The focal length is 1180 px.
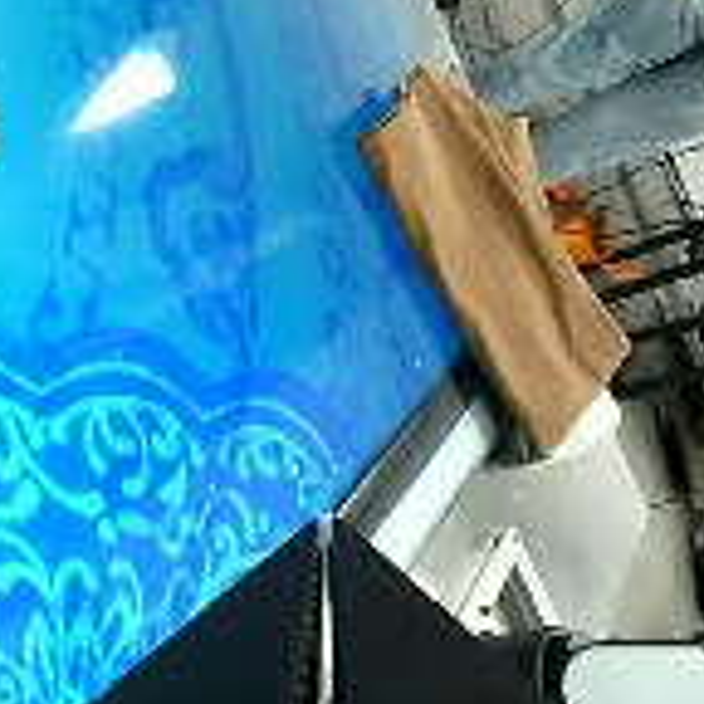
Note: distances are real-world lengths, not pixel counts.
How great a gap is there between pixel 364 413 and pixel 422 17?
18.05 inches

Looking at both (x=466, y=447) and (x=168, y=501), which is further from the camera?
(x=466, y=447)

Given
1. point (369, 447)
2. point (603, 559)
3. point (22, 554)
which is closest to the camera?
point (22, 554)

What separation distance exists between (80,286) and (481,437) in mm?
456

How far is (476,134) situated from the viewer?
104.1 cm

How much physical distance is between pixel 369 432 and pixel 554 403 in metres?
0.262

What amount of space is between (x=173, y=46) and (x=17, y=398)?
0.298 meters

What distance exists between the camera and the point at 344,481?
2.658 ft

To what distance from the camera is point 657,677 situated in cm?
74.8

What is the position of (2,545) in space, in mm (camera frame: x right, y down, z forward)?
(-164, 90, 543)

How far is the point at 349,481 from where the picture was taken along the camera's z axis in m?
0.818

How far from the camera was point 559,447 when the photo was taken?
1067 mm

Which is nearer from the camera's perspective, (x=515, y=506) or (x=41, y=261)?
(x=41, y=261)

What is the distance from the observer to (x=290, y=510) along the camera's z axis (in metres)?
0.748

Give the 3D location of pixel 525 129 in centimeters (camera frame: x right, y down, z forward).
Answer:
(16.2, -20.9, 111.2)

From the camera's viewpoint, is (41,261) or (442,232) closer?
(41,261)

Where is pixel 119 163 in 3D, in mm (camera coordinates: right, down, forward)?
(-136, -110, 688)

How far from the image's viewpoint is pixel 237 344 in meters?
0.743

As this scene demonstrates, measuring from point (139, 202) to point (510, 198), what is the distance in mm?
458

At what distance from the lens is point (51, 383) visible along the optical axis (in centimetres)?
59.6

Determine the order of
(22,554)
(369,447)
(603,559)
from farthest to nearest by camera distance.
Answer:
(603,559), (369,447), (22,554)

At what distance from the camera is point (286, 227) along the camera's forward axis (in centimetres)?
82.6

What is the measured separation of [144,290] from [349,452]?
216 mm
